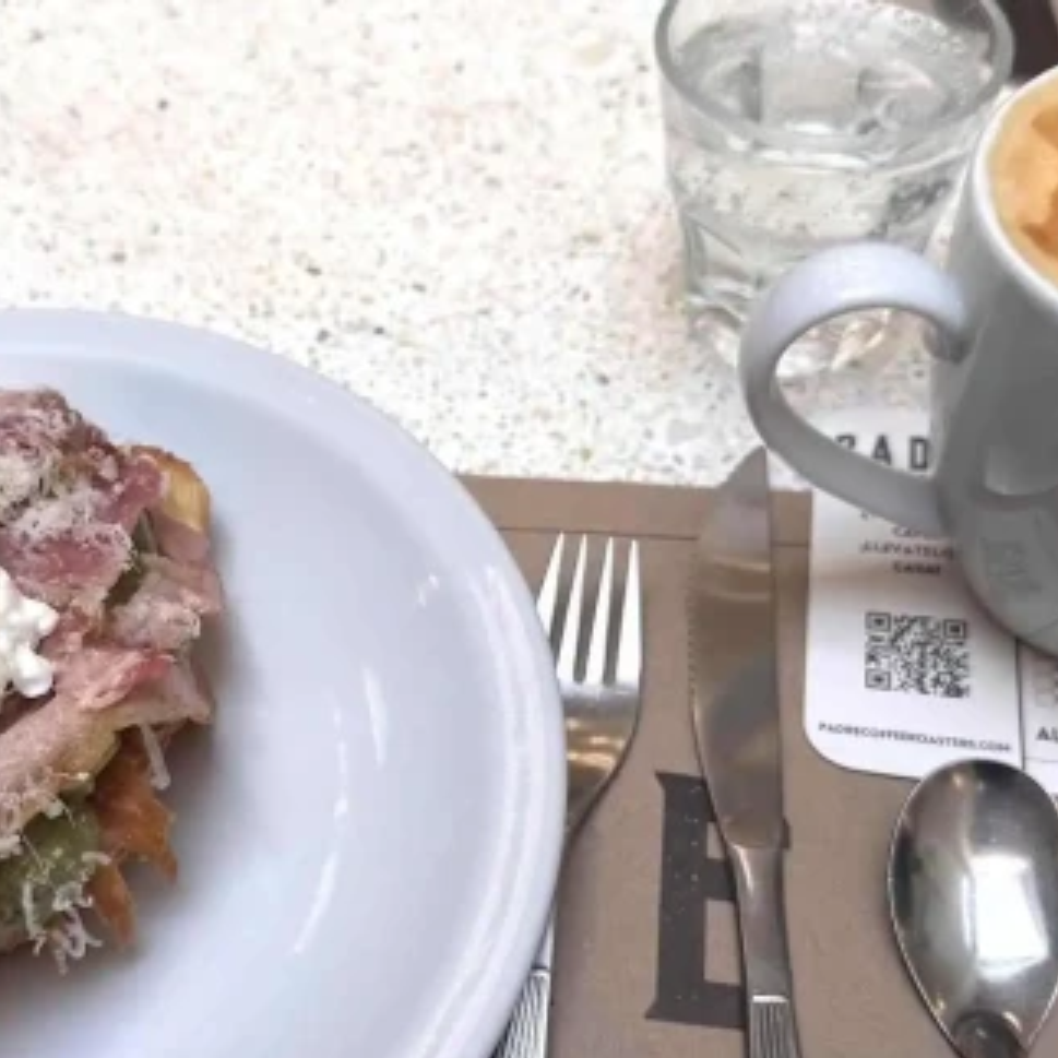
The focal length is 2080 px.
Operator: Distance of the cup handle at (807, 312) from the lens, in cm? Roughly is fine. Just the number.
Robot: 34
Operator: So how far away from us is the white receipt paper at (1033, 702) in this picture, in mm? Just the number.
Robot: 362
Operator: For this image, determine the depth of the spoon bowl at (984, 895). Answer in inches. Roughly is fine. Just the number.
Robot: 13
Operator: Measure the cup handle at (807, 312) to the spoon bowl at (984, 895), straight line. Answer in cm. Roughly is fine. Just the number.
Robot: 10
